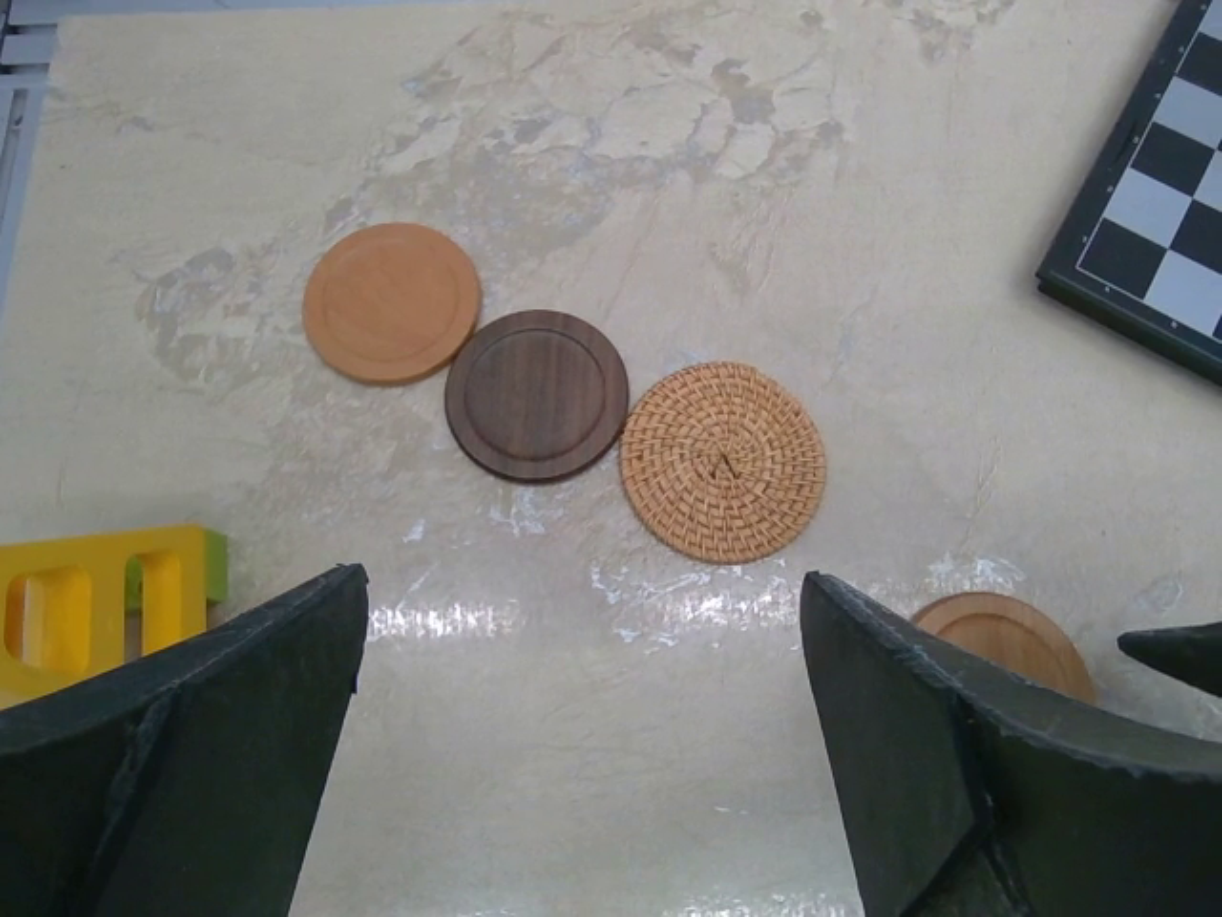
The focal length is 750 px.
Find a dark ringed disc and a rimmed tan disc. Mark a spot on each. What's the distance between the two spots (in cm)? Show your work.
Dark ringed disc: at (537, 394), depth ~ 36.3 cm
Rimmed tan disc: at (1003, 640), depth ~ 33.3 cm
Offset across the image ~ 24.2 cm
Depth offset = 36.3 - 33.3 = 3.0 cm
Distance = sqrt(offset across the image**2 + depth offset**2) = sqrt(24.2**2 + 3.0**2) = 24.4 cm
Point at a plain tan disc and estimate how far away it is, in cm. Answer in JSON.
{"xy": [392, 302], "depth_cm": 37.6}
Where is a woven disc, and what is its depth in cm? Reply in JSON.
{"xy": [724, 461], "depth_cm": 35.5}
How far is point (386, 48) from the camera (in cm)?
43.1
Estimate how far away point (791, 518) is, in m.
0.348
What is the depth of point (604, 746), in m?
0.324
